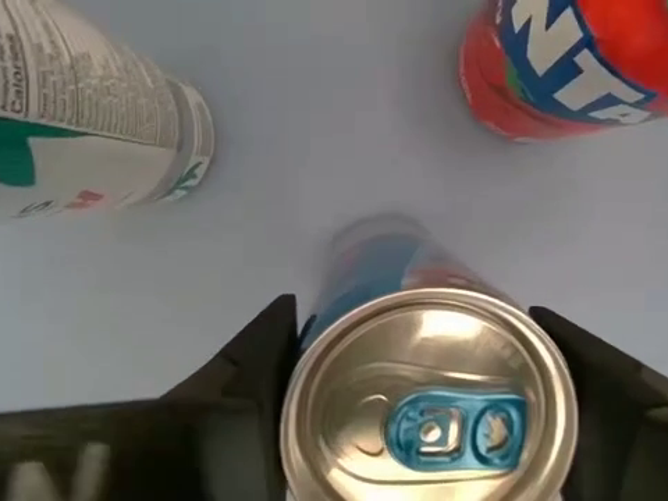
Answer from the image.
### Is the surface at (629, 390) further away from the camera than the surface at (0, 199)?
no

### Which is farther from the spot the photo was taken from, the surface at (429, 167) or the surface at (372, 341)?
the surface at (429, 167)

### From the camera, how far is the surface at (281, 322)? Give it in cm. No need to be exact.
roughly 9 centimetres

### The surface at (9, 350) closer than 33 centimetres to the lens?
yes

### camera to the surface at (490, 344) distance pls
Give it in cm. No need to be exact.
roughly 8 centimetres

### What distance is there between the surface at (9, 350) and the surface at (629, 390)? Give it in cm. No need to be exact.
roughly 24 centimetres

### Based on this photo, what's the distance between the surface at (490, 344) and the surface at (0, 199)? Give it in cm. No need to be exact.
roughly 10 centimetres

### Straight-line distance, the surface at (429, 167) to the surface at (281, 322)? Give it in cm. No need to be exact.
roughly 13 centimetres

